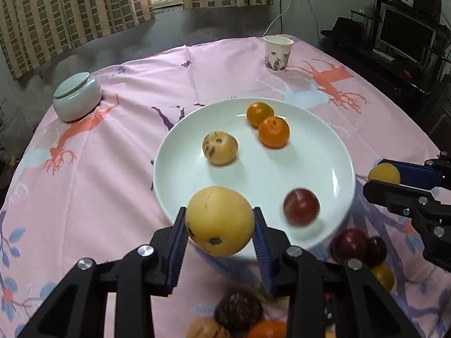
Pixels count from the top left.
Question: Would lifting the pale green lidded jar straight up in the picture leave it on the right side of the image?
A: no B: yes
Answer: A

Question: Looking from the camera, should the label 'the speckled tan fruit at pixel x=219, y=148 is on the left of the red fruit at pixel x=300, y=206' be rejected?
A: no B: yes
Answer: A

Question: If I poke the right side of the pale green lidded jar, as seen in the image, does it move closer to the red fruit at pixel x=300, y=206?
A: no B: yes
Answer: A

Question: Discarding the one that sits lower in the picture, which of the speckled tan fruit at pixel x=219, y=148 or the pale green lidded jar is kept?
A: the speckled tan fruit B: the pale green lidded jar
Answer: B

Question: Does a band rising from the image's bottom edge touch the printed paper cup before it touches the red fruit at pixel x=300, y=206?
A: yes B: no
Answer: B

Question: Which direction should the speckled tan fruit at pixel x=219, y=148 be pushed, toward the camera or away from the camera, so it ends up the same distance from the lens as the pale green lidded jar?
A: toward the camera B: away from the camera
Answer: B

